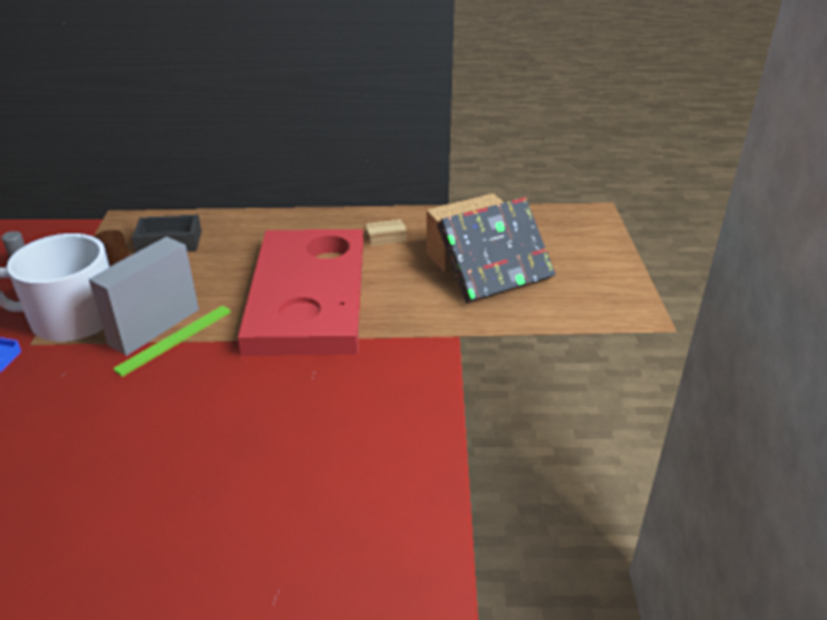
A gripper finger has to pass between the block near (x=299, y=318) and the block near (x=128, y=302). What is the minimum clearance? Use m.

0.06 metres

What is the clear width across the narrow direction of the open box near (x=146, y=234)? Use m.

0.04 metres

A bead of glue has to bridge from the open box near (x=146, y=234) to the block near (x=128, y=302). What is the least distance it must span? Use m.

0.10 metres

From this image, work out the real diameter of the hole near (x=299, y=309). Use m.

0.04 metres

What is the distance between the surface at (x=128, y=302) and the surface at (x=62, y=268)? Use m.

0.14 metres

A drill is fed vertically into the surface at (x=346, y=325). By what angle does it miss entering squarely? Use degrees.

0°

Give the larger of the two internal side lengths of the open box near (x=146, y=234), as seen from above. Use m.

0.06 metres

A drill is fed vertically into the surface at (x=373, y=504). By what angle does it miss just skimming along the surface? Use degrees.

90°

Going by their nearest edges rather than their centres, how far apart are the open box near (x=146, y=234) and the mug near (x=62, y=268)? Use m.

0.08 metres

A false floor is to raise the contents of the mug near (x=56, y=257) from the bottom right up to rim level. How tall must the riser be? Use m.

0.07 metres

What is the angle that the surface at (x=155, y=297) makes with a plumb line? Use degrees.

0°

